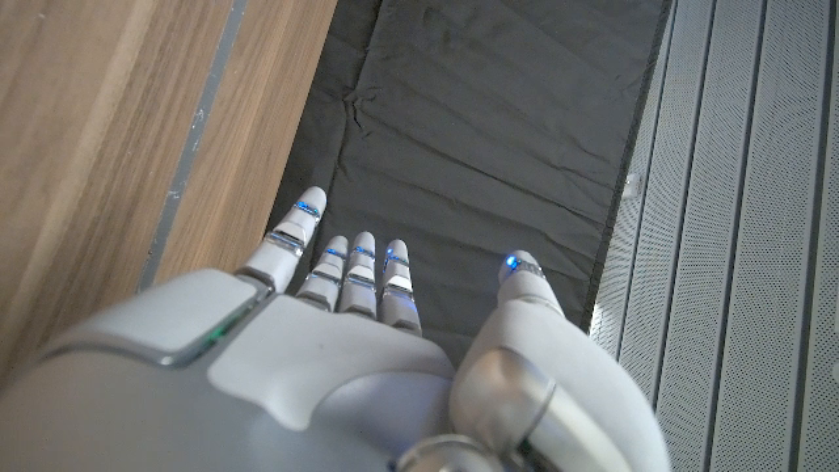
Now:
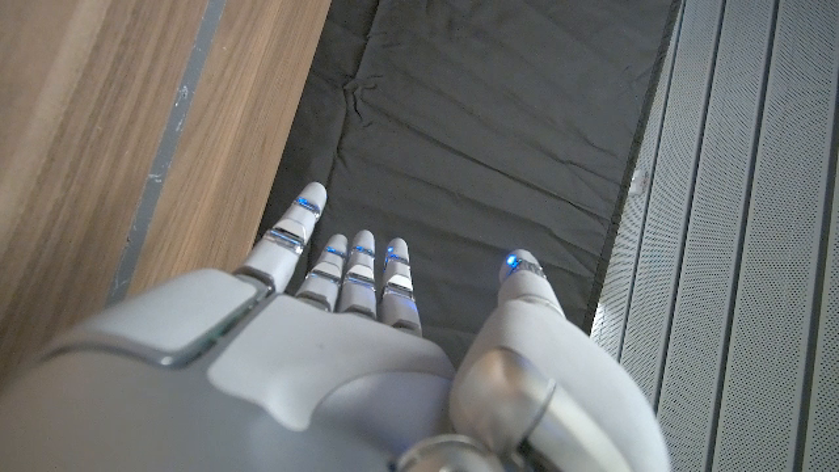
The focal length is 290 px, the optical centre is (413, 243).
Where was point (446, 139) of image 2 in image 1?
[443, 148]
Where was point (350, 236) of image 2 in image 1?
[350, 238]
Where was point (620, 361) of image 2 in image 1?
[619, 360]
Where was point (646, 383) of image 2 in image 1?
[644, 382]
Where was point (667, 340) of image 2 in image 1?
[665, 340]
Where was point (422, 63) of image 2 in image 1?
[420, 75]
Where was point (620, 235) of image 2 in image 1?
[616, 237]
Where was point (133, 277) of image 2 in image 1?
[152, 286]
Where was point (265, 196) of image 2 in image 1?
[269, 205]
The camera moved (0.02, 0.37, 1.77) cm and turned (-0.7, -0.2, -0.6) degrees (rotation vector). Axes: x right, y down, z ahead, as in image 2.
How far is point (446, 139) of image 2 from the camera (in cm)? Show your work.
Same point in image 1: (443, 148)
Lens distortion: small, but non-square pixels can throw off triangulation
Depth ≈ 66.9 cm
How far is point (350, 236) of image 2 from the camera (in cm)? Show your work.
Same point in image 1: (350, 238)
Lens distortion: small
With the camera's turn undone = (350, 238) rotated by (0.7, 0.2, 0.6) degrees = (351, 234)
Shift in y = 234 - 236 = -2 px, too small to triangulate
Depth ≈ 59.7 cm
